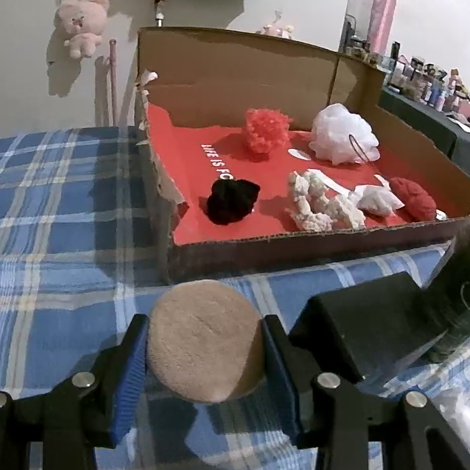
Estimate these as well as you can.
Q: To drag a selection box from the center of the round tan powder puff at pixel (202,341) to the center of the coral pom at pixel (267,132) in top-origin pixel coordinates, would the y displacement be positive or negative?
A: Negative.
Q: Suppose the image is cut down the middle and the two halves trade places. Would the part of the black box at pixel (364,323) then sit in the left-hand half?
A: Yes.
